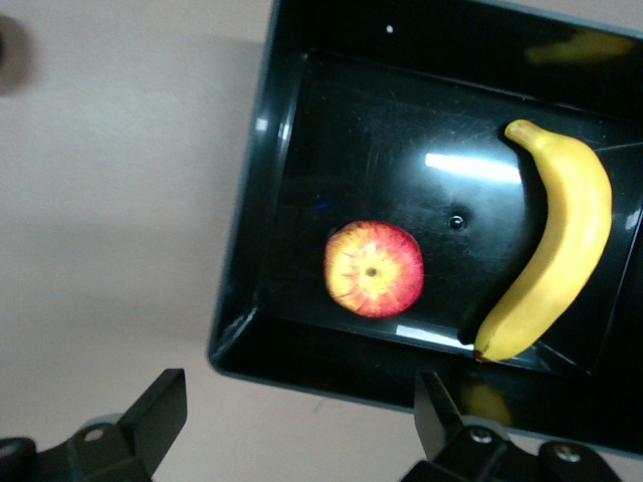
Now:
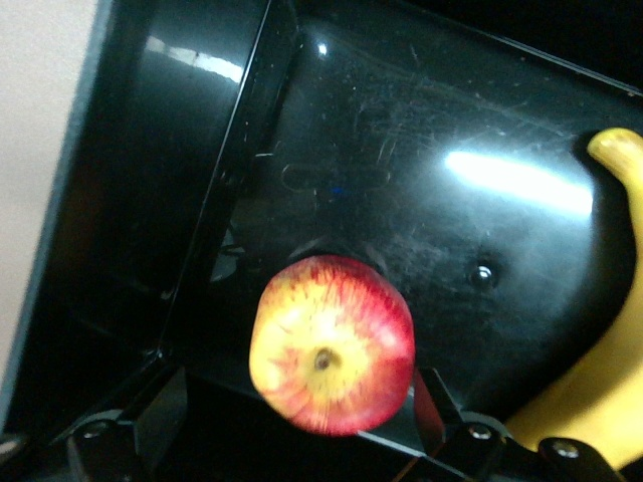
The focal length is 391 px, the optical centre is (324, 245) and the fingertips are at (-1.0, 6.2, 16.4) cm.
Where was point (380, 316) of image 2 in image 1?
[400, 240]
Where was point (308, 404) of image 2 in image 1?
[368, 298]
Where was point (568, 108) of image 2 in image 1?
[489, 112]
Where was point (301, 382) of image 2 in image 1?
[362, 285]
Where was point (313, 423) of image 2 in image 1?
[372, 309]
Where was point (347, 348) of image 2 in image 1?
[384, 262]
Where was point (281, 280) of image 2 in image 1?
[338, 234]
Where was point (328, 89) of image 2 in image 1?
[343, 121]
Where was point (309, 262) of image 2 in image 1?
[352, 223]
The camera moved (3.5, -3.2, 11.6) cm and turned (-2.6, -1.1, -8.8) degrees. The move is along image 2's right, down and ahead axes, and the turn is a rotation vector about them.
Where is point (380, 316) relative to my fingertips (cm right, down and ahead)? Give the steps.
Same point in image 1: (400, 240)
Lens distortion: small
With the camera's turn undone = (400, 240) rotated by (2.6, 1.1, 8.8) degrees = (409, 235)
Parallax in y = 235 - 316 = -81 px
Pixels from centre = 235 - 245 = -10 px
Depth = (focal length * move down - pixels from centre * move ahead) / parallax = (391 * (-3.2) - (-10) * 11.6) / (-81) = (-1251.2 - (-116)) / (-81) = -1135.2 / (-81) = 14.0 cm
Right of the camera = (x - centre x) * depth / focal length = (380 - 324) * 14.0 / 391 = 2.0 cm
Down from the camera = (y - centre y) * depth / focal length = (316 - 245) * 14.0 / 391 = 2.5 cm
From the fingertips = (right, down, depth) - fingertips = (2.0, 2.5, 14.0) - (-1.0, 6.2, 16.4) = (3.0, -3.7, -2.4) cm
If I closed now, would that point be between the fingertips? no
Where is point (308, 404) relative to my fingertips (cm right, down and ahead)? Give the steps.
Same point in image 1: (368, 298)
Lens distortion: small
With the camera's turn undone = (368, 298) rotated by (2.6, 1.1, 8.8) degrees = (368, 287)
Parallax in y = 287 - 404 = -117 px
Pixels from centre = 287 - 245 = 42 px
Depth = (focal length * move down - pixels from centre * move ahead) / parallax = (391 * (-3.2) - 42 * 11.6) / (-117) = (-1251.2 - 487.2) / (-117) = -1738.4 / (-117) = 14.9 cm
Right of the camera = (x - centre x) * depth / focal length = (308 - 324) * 14.9 / 391 = -0.6 cm
Down from the camera = (y - centre y) * depth / focal length = (404 - 245) * 14.9 / 391 = 6.1 cm
From the fingertips = (right, down, depth) - fingertips = (-0.6, 6.1, 14.9) - (-1.0, 6.2, 16.4) = (0.4, -0.1, -1.5) cm
If I closed now, would that point be between the fingertips? yes
